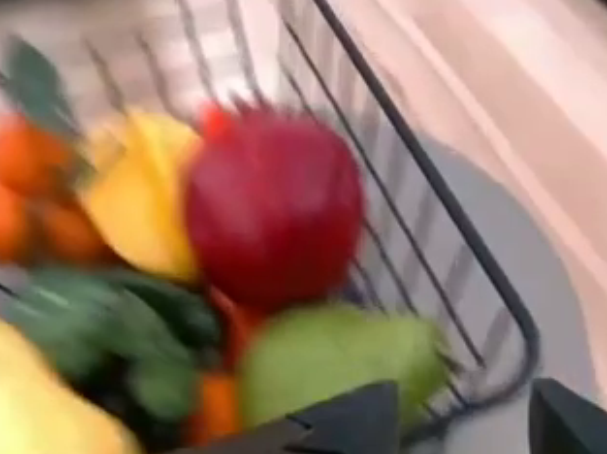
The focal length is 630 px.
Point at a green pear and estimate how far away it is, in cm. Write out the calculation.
Location: (326, 350)
Edge pixels: (239, 365), (446, 362)
Size in the image = sqrt((446 - 239)^2 + (365 - 362)^2) = 207 px
True size ≈ 8.1 cm
Depth = focal length * true size / size in the image = 630 * 8.1 / 207 = 24.7 cm
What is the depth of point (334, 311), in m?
0.248
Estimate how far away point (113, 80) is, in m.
0.447
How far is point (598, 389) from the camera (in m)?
0.309
